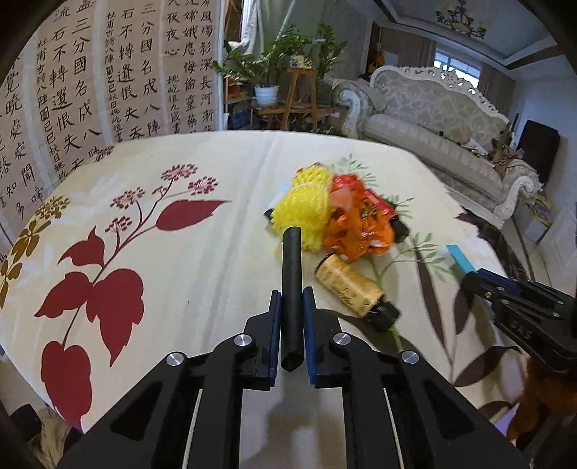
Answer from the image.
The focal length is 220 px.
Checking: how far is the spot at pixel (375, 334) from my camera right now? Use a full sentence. Seen from the camera, the spot at pixel (375, 334) lies at a depth of 0.144 metres.
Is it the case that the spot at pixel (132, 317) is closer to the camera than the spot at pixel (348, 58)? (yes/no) Yes.
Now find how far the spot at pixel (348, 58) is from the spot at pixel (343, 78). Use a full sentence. Between the spot at pixel (343, 78) and the spot at pixel (348, 58), the distance is 0.674 metres.
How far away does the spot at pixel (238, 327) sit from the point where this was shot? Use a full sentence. The distance from the camera to the spot at pixel (238, 327) is 0.141 metres.
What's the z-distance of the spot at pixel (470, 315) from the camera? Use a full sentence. In camera coordinates, the spot at pixel (470, 315) has a depth of 0.153 metres.
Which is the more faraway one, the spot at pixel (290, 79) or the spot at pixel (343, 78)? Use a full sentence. Seen from the camera, of the spot at pixel (290, 79) and the spot at pixel (343, 78) the further one is the spot at pixel (343, 78).
